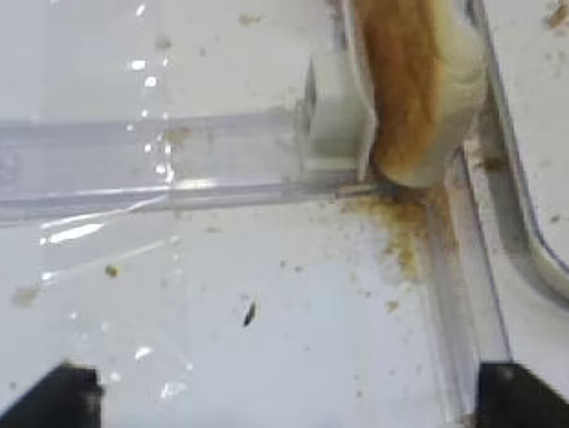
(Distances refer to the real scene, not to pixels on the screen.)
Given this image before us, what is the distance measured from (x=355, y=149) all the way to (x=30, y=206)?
11.2 centimetres

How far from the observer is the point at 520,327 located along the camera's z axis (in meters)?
0.30

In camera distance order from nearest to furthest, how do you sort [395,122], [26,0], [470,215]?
[395,122] → [470,215] → [26,0]

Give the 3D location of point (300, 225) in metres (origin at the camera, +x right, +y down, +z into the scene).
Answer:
(0.005, 0.004, 0.309)

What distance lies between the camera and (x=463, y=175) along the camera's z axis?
322mm

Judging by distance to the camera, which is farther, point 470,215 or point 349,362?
point 470,215

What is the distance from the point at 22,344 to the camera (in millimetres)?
282

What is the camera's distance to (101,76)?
332mm

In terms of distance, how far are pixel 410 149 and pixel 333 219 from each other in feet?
0.16

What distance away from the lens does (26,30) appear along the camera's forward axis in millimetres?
339

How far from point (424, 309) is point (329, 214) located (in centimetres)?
4.7

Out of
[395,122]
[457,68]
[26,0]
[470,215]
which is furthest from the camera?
[26,0]

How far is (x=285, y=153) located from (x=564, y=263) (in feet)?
0.34

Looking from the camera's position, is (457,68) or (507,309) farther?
(507,309)

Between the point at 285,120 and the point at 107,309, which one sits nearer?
the point at 107,309

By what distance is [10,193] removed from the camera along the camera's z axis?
1.006 ft

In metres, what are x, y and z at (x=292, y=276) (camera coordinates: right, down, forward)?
(0.003, 0.021, 0.300)

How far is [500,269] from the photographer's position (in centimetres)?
30.6

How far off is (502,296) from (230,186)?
0.10m

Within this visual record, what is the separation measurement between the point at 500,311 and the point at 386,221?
0.05 m

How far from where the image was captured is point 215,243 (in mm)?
304

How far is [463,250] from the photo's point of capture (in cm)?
30.8

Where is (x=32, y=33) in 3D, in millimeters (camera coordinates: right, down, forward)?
(-95, -67, 338)
